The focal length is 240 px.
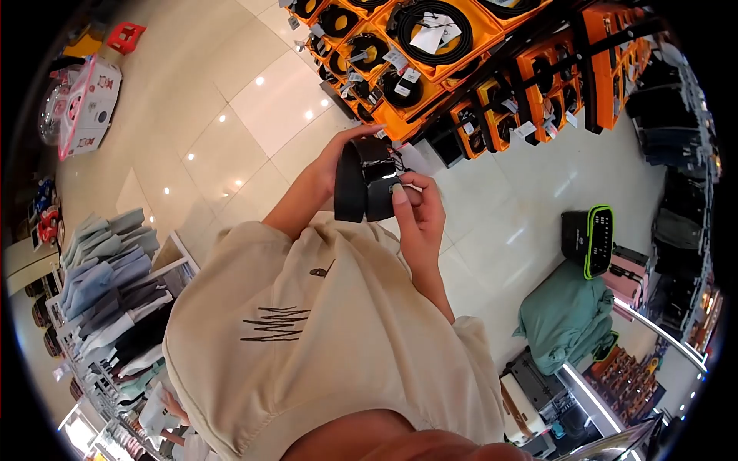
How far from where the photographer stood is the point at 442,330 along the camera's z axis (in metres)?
0.299

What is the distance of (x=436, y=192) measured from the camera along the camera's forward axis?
266 millimetres

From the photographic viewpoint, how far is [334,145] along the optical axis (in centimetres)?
31.4

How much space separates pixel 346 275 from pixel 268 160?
1.360 metres

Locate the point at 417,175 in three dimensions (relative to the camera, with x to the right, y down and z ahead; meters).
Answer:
(0.060, -0.069, 0.264)

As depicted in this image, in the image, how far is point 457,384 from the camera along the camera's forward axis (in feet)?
0.743

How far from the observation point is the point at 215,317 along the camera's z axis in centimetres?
17.5

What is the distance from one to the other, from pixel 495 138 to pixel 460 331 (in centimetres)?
77.6

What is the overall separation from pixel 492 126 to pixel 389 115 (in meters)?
0.407

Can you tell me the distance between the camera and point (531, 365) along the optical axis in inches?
58.42

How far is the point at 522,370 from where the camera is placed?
60.89 inches

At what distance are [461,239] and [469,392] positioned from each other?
4.508 ft

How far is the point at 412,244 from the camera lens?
280 mm

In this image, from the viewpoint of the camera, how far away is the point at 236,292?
0.212 m

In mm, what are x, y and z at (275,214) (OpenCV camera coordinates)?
(-140, -34, 350)

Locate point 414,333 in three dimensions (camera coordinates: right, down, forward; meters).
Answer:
(0.060, 0.121, 0.273)
